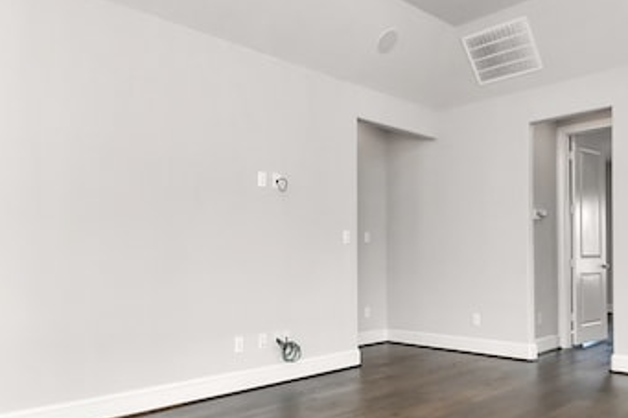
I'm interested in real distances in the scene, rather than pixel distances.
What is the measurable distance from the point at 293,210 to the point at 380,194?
2195 millimetres

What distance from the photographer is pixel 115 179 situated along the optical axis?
3607mm

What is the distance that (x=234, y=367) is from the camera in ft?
13.6

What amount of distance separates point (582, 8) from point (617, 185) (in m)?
1.58

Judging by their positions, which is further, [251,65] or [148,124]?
[251,65]

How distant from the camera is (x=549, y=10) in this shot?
4757 millimetres

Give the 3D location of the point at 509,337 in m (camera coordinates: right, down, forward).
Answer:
(2.02, 1.35, 5.45)

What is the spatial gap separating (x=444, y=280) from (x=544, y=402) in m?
2.33

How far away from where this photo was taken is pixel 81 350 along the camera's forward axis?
3346 mm

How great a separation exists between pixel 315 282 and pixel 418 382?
49.3 inches

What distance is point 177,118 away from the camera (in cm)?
397

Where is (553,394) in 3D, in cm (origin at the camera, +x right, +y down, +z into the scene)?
(183, 143, 397)

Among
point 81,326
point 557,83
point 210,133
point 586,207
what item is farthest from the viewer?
point 586,207

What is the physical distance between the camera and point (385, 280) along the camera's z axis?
6.56m

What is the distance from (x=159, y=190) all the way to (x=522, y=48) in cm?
361

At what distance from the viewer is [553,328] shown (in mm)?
5879

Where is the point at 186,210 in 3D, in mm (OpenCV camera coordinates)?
(-931, 27, 3966)

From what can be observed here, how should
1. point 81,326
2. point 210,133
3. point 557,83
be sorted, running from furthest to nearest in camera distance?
point 557,83 > point 210,133 > point 81,326

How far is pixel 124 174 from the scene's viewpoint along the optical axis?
3.65m

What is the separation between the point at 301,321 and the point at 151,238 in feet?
5.21

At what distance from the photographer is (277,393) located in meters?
4.13

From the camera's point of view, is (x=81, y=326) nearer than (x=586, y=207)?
Yes

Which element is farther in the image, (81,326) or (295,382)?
(295,382)
